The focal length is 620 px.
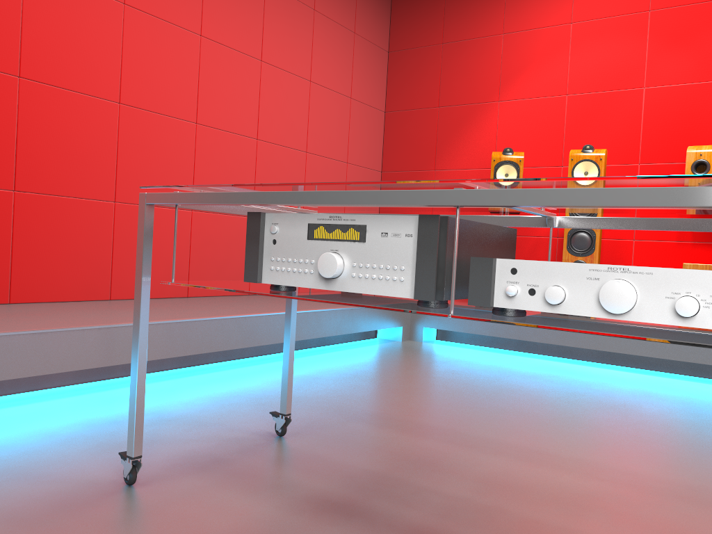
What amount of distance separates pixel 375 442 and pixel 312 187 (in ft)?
3.24

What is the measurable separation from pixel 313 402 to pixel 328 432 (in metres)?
0.37

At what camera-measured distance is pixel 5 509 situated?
127cm

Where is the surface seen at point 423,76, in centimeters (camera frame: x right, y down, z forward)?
(55, -153, 496)

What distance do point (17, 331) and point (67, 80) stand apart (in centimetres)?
144

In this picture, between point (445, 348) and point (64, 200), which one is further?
point (445, 348)

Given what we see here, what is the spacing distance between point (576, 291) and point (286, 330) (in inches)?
42.8

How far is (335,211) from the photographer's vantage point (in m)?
4.68

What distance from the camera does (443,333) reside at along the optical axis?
419 centimetres

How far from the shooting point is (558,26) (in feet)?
14.3

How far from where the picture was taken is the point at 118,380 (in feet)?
8.10

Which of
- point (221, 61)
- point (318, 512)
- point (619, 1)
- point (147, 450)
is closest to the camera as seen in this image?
point (318, 512)

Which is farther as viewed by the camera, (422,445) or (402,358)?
(402,358)

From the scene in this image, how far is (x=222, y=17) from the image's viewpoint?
12.0 ft

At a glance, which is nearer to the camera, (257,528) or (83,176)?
(257,528)

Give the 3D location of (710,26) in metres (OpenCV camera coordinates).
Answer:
(2.20, -1.50, 3.83)

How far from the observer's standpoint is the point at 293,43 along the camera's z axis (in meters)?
4.17

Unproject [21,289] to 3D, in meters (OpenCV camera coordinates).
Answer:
(-1.51, 0.10, 2.77)

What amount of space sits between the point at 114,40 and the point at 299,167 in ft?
5.03

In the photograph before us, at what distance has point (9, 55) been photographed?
267 centimetres

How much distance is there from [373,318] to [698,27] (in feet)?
8.98

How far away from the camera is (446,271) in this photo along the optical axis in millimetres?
1037

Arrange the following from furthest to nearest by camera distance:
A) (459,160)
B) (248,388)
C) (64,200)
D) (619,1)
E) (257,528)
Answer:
(459,160), (619,1), (64,200), (248,388), (257,528)
